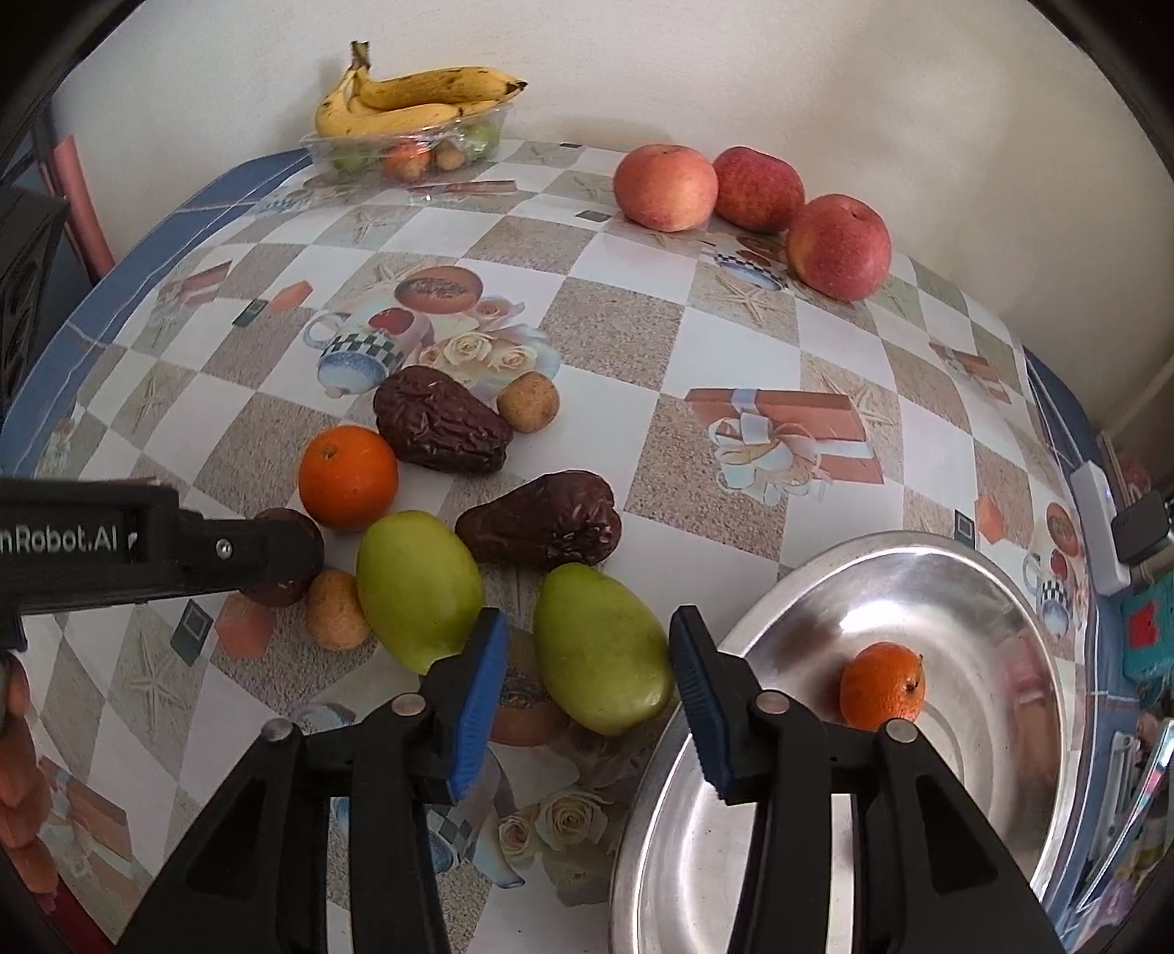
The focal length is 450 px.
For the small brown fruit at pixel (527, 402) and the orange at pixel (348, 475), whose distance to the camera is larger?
the small brown fruit
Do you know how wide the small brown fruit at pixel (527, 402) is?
0.9 inches
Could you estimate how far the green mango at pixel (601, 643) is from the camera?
4.5 inches
